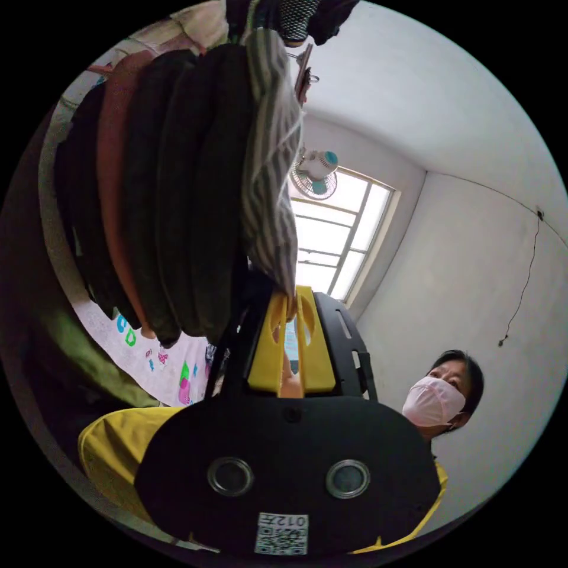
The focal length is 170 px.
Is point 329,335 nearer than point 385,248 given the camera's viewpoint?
Yes

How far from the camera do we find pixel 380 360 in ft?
8.820

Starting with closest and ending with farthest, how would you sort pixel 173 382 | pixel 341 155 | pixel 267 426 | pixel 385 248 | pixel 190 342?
pixel 267 426 < pixel 173 382 < pixel 190 342 < pixel 341 155 < pixel 385 248

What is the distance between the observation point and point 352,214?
239.3 cm

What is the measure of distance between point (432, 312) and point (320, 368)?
2710 millimetres

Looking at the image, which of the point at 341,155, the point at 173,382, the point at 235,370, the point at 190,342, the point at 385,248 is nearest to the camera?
the point at 235,370

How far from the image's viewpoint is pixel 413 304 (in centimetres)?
217.6

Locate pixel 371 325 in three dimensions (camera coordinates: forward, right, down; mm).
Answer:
(3119, 1777, 746)

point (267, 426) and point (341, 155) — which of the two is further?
point (341, 155)

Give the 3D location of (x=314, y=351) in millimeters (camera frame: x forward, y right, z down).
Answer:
(75, 14, 30)

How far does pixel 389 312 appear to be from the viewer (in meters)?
2.672

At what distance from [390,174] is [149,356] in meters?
3.106

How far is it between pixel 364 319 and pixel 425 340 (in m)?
1.582

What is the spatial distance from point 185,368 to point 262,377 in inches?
32.28

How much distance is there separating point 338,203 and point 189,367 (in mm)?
2665

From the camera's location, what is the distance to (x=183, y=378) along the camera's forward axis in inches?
24.61

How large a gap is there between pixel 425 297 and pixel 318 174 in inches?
95.08

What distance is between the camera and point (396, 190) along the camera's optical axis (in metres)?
2.046

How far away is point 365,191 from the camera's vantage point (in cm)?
217.0

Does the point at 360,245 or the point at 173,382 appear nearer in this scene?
the point at 173,382

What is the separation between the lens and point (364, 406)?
0.154 ft

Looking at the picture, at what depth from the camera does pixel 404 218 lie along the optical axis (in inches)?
87.87

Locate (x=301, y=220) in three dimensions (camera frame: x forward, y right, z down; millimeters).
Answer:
(2401, 246, -1020)
